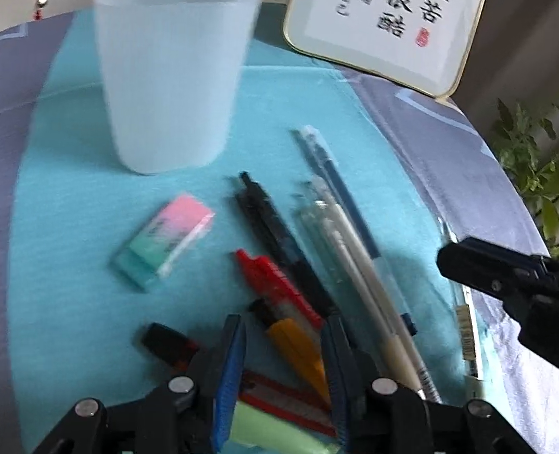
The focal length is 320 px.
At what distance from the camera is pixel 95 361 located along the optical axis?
106mm

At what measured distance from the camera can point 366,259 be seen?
0.155 meters

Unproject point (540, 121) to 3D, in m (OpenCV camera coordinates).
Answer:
(0.447, -0.192, 0.392)

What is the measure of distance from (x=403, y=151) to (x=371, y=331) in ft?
0.472

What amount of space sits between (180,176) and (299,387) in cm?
12.0

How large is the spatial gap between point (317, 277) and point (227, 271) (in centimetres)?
4.3

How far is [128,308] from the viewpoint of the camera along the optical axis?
0.122 metres

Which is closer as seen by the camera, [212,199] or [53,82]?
[212,199]

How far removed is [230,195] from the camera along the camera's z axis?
0.543ft

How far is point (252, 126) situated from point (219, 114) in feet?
0.159

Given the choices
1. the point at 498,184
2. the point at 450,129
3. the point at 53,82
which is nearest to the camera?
the point at 53,82

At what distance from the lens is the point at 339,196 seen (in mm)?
179

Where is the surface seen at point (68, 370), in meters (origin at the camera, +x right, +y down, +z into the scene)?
(-0.088, 0.057, 0.101)

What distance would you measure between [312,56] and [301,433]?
0.289m

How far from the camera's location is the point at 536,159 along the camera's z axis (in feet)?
1.227

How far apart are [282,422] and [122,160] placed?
0.150m

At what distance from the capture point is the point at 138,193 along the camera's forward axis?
0.152 m

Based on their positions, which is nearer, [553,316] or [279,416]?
[553,316]

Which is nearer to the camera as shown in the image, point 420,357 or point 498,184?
point 420,357

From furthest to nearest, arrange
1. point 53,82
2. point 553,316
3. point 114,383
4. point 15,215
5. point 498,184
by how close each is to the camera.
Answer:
1. point 498,184
2. point 53,82
3. point 15,215
4. point 114,383
5. point 553,316

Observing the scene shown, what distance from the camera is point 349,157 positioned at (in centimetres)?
20.4

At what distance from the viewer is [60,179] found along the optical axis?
0.144 m

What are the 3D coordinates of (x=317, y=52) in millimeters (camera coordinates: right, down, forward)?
(34, -163, 264)
